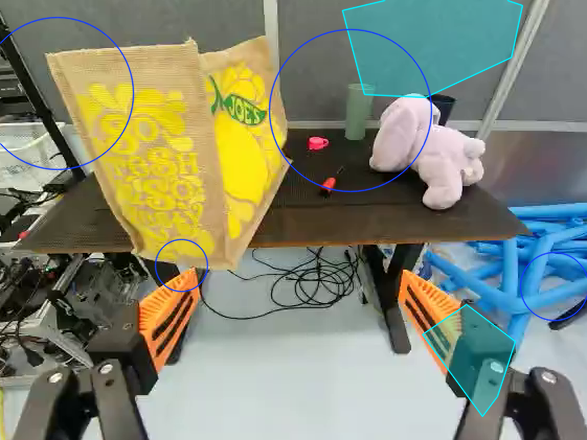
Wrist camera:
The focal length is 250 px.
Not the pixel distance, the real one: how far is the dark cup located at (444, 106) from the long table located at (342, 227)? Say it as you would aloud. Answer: forty-seven centimetres
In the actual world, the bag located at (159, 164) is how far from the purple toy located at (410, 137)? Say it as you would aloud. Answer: fifty-four centimetres
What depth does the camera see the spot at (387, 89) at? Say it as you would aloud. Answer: ninety centimetres
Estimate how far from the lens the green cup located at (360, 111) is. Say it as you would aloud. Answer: eighty-three centimetres
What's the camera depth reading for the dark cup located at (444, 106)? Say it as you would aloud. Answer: sixty-eight centimetres
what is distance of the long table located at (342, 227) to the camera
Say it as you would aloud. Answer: fifty-four centimetres
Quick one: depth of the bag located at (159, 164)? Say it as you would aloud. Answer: thirty centimetres
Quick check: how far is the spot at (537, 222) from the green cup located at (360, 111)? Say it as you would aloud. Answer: one hundred three centimetres
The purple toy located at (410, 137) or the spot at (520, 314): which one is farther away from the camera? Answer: the spot at (520, 314)
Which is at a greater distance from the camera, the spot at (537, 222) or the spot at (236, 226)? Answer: the spot at (537, 222)
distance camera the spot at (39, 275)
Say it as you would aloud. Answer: seventy-five centimetres
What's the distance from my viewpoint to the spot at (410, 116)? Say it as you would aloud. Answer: fifty-eight centimetres
